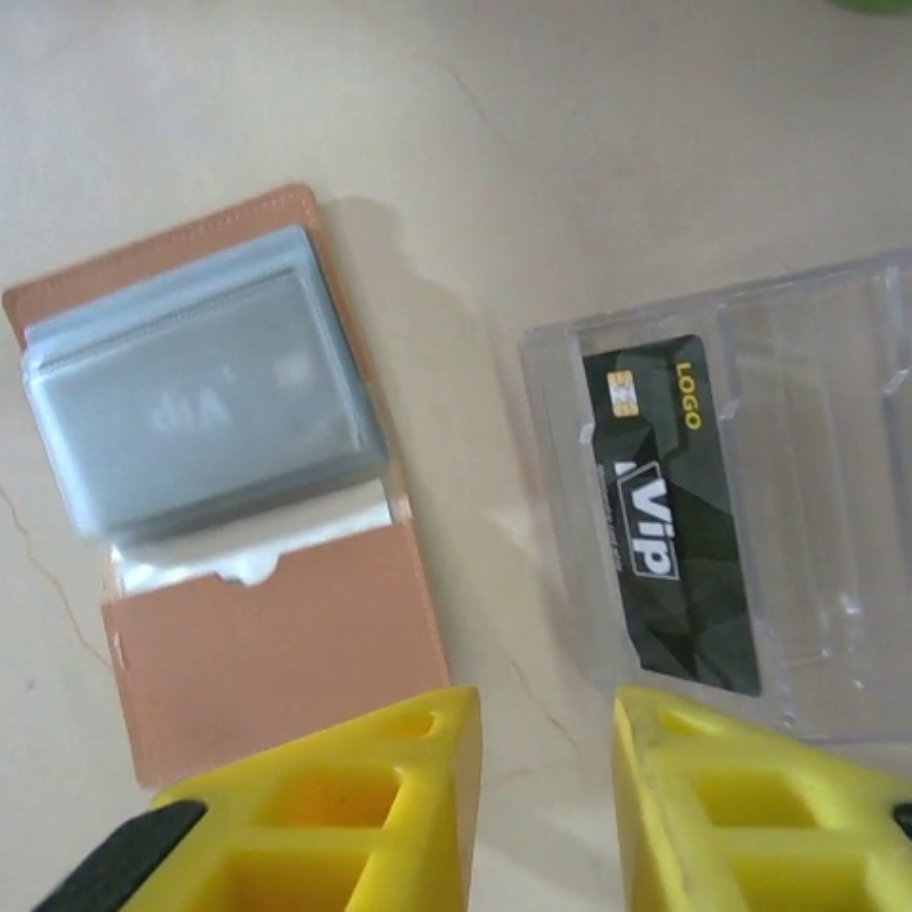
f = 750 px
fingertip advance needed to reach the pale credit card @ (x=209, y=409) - 12.5 centimeters.
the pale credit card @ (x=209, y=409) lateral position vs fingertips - 9.6 centimeters left.
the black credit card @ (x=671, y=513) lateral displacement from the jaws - 2.9 centimeters right.
